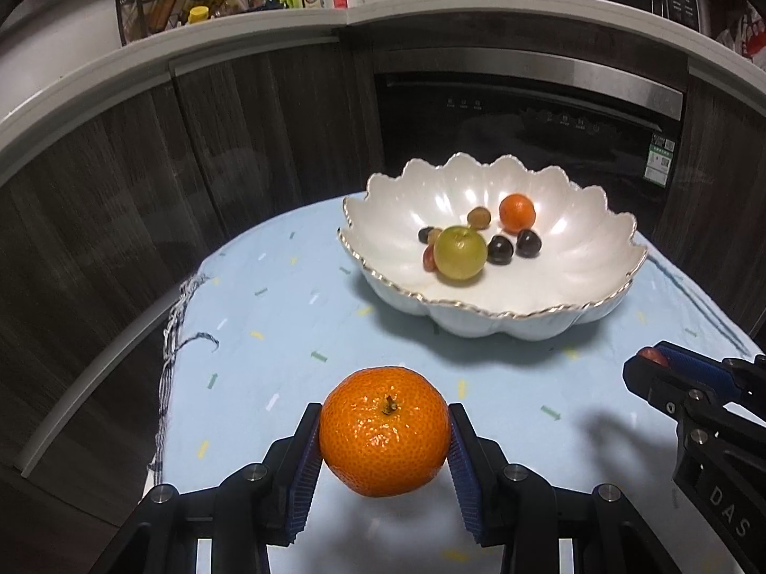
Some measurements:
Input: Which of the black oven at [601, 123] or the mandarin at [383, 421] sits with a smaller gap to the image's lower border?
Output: the mandarin
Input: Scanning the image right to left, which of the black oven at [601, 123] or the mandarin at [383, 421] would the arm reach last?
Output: the mandarin
